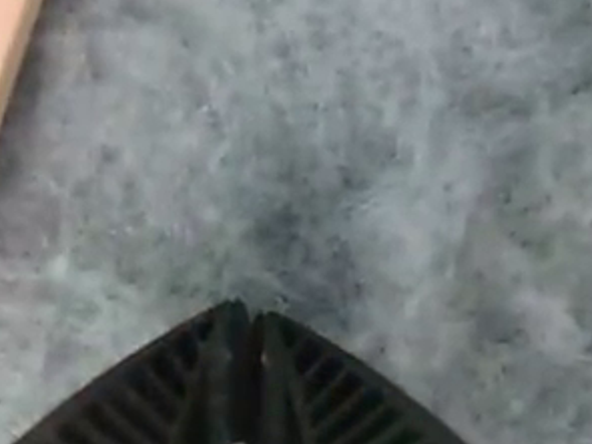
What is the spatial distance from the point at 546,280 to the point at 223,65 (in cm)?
5.3

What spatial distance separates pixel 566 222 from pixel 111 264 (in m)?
0.06

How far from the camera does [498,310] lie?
12.5 centimetres

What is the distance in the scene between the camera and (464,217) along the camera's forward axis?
0.401 feet

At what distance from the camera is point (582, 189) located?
0.401 feet

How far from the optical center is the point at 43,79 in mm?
116

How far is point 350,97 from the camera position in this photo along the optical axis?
118mm

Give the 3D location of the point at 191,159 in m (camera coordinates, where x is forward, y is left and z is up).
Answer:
(0.119, 0.014, 0.008)

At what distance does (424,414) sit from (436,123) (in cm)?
3.9

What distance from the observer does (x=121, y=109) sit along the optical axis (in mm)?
117

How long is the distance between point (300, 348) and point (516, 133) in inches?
1.59

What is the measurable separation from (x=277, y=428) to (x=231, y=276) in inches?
0.87

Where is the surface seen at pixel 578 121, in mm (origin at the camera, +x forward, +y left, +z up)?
(120, -38, 13)

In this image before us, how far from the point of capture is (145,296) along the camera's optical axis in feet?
0.40

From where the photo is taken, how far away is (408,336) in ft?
0.41

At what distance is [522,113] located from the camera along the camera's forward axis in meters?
0.12

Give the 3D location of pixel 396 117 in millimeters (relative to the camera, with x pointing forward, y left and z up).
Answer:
(119, -13, 14)

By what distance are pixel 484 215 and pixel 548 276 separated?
1.3 cm
